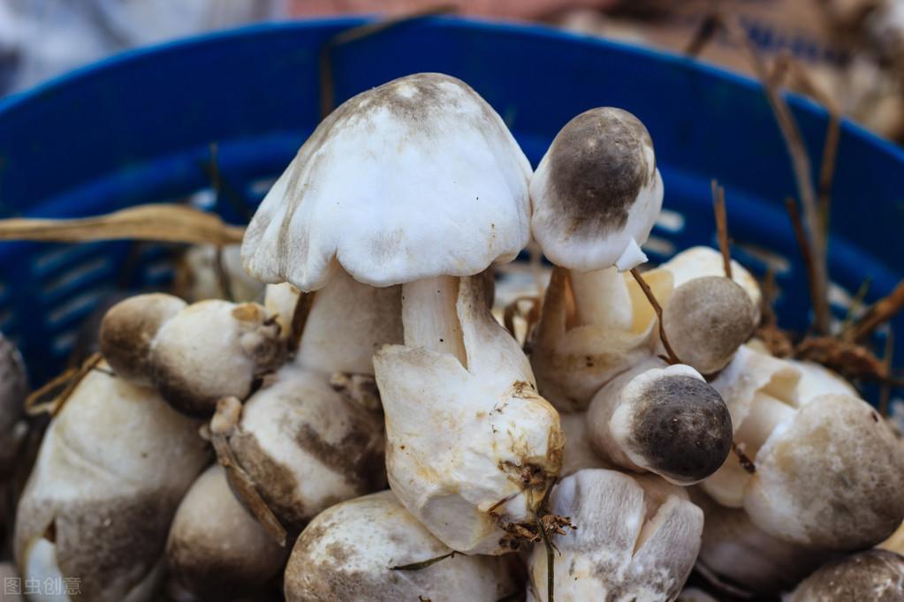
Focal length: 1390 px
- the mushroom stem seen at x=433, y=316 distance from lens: 29.5 cm
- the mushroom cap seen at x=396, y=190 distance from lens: 27.3 cm
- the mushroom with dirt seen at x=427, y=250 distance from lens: 27.0 cm
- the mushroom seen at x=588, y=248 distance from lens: 28.1 cm
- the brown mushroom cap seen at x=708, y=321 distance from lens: 30.7 cm
